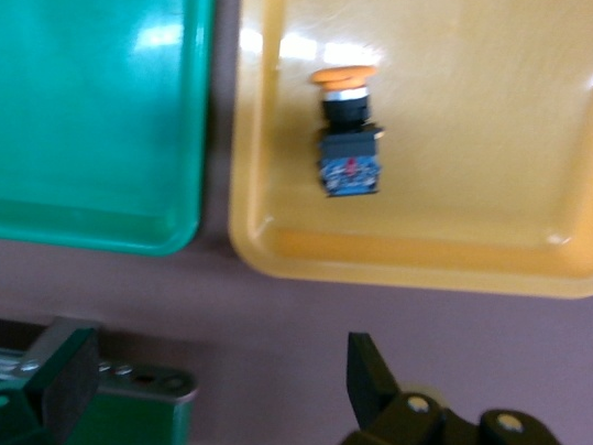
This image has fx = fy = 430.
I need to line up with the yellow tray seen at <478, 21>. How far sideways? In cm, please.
Right by 15.2cm.
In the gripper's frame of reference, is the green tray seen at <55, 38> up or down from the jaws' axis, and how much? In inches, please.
Up by 5.7in.
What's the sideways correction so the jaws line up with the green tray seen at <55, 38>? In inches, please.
Left by 4.7in.
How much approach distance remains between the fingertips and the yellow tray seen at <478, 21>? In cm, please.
About 11.8cm.
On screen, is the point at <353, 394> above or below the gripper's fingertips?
Below.
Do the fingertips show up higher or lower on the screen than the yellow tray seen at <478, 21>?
Lower.
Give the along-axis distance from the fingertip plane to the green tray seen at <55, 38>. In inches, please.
About 5.2in.
